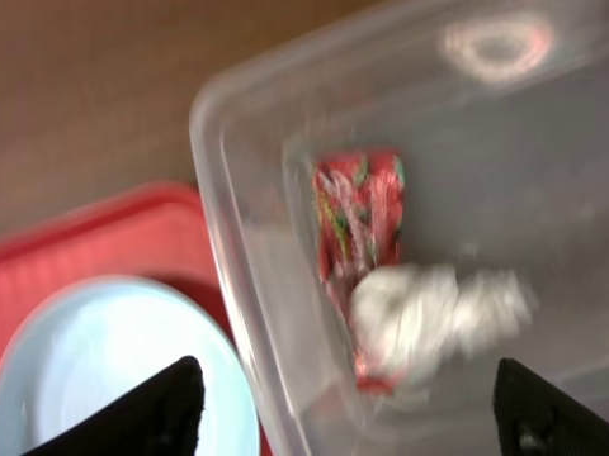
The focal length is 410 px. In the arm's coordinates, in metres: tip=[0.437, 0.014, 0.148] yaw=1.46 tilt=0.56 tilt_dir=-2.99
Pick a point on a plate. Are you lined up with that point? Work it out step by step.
Plate: at (107, 333)
Going straight down, the gripper lands at: (386, 319)
Error right in the image ≈ -0.190 m
Error up in the image ≈ -0.018 m
Image right, in the arm's axes = (cos(yaw), sin(yaw)) = (cos(1.46), sin(1.46)) = (0.111, 0.994)
Image up, in the arm's axes = (-sin(yaw), cos(yaw)) = (-0.994, 0.111)
Move = error right · image right + error up · image up = -0.190 · (0.111, 0.994) + (-0.018) · (-0.994, 0.111) = (-0.003, -0.191) m
Goal = tip + move = (0.437, 0.014) + (-0.003, -0.191) = (0.434, -0.177) m
Distance to move = √((-0.003)² + (-0.191)²) = 0.191 m
Lined up (within 0.02 m)? 0.191 ≥ 0.02, so no
